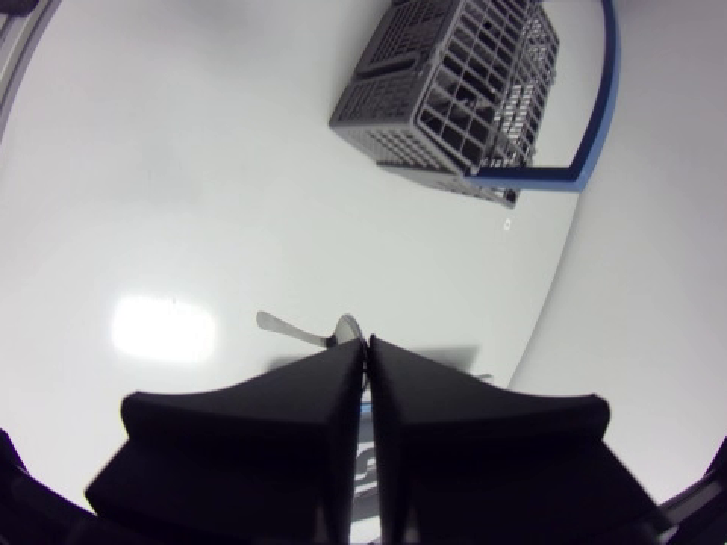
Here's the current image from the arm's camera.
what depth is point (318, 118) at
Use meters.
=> approx. 0.285m
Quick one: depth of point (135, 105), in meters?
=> approx. 0.196m
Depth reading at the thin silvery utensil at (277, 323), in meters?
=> approx. 0.329m
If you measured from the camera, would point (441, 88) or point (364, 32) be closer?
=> point (441, 88)
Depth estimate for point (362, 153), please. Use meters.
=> approx. 0.322m
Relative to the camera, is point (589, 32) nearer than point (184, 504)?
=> no
